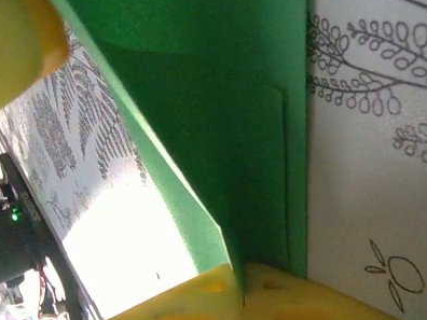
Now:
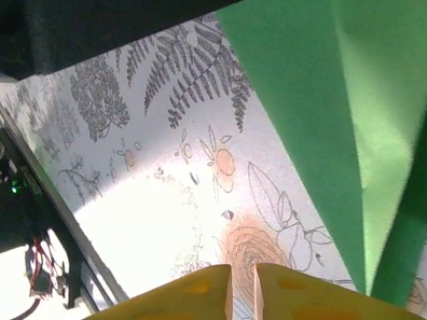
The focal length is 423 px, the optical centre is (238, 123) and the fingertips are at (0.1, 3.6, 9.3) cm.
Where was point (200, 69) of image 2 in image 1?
[108, 124]
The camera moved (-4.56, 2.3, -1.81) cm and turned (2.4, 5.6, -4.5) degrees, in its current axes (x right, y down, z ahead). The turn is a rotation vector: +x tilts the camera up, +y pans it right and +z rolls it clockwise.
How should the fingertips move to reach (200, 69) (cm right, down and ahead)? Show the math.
Same point in image 1: (108, 124)
Lens distortion: small
Without the rotation = (108, 124) rotated by (-2.4, -5.6, 4.5) degrees = (61, 130)
Shift in x = 61 - 200 = -139 px
Pixels from centre = 61 - 238 = -177 px
Depth = (focal length * move right - pixels from centre * move ahead) / shift = (423 * (-4.56) - (-177) * (-1.81)) / (-139) = (-1928.88 - 320.37) / (-139) = -2249.25 / (-139) = 16.2 cm
Right of the camera = (x - centre x) * depth / focal length = (200 - 238) * 16.2 / 423 = -1.5 cm
Down from the camera = (y - centre y) * depth / focal length = (69 - 123) * 16.2 / 423 = -2.1 cm
Offset = (right, down, depth) - fingertips = (-1.5, -2.1, 16.2) - (0.1, 3.6, 9.3) = (-1.6, -5.7, 6.9) cm
Is that point where the fingertips would close? no
